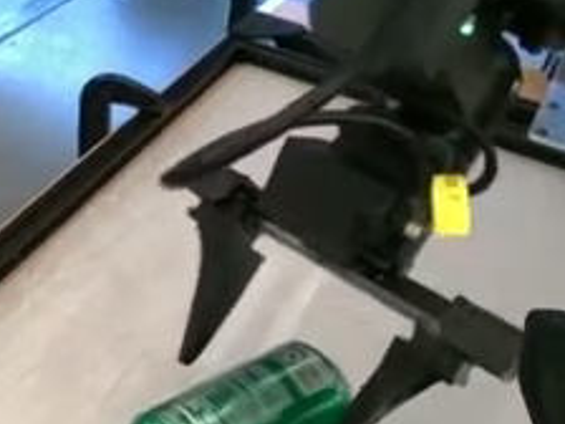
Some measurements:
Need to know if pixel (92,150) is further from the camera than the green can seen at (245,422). yes
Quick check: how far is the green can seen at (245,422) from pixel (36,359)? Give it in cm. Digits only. 15.8
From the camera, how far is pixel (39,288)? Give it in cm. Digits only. 53.6
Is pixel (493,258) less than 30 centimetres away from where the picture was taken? no
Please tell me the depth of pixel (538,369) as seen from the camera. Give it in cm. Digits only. 10.8
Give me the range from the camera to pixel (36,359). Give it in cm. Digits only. 49.0
